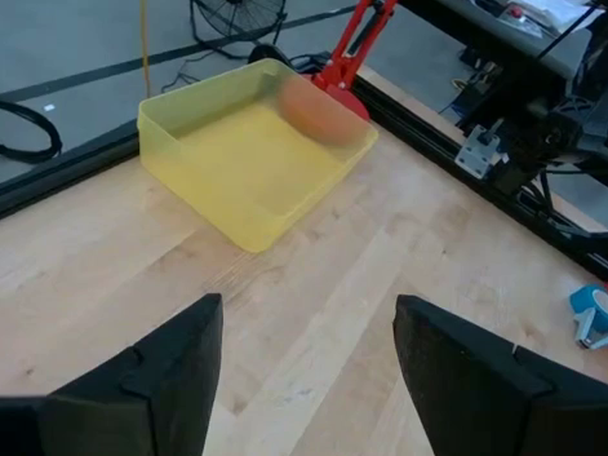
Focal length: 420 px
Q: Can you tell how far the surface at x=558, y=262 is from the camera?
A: I'd estimate 648mm.
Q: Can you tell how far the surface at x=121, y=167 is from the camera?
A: I'd estimate 421mm.
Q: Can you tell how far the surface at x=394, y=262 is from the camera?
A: I'd estimate 499mm.
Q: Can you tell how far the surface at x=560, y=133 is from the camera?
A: I'd estimate 601mm.
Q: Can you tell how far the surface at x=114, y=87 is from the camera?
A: I'd estimate 1858mm.
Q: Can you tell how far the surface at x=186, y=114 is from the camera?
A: I'd estimate 467mm.
